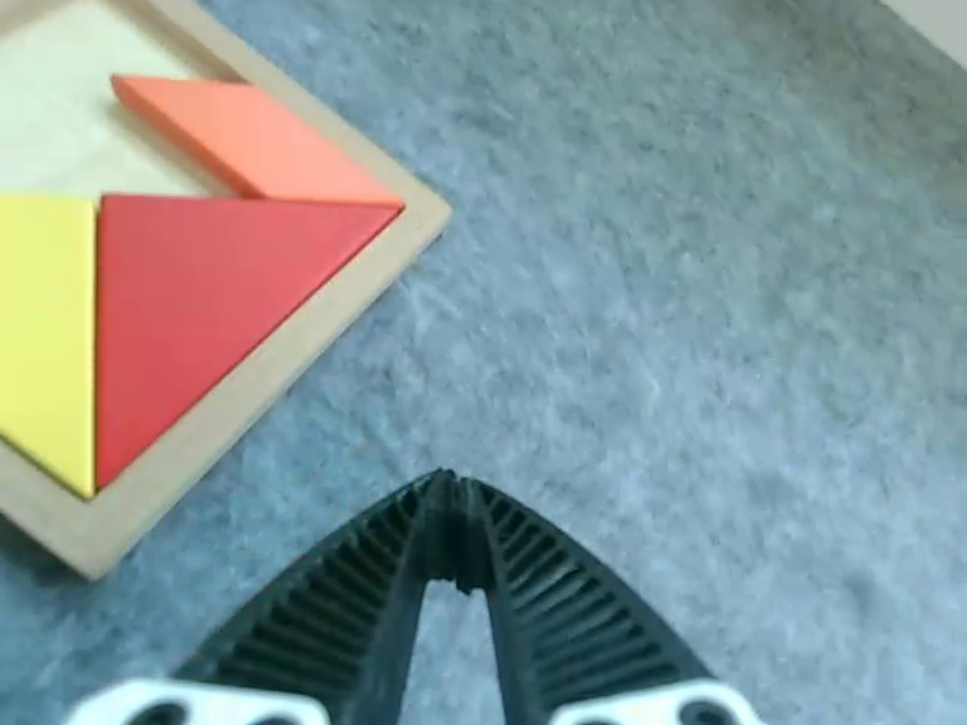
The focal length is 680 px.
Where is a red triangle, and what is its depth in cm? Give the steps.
Position in the image: (200, 275)
Edges: (107, 197), (250, 350)
Span in pixels = √((250 − 107)² + (350 − 197)²) = 209 px
Real span ≈ 4.6 cm
Depth = focal length × real span ÷ span in pixels = 680 × 4.6 ÷ 209 = 15.0 cm
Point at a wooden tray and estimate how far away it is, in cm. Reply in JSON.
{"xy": [88, 150], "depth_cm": 16.0}
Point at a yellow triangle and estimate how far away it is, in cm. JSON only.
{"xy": [46, 230], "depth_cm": 14.1}
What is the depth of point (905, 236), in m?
0.267
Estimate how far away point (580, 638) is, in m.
0.086
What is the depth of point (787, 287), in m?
0.230
